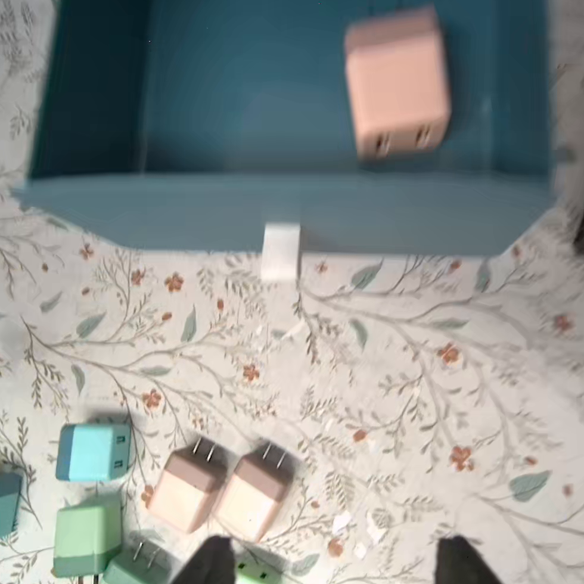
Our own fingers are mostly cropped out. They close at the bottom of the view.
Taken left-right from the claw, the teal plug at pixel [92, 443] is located 0.20 m left.
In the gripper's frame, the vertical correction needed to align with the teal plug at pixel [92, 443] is 0.13 m down.
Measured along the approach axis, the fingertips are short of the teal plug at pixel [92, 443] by 0.18 m.
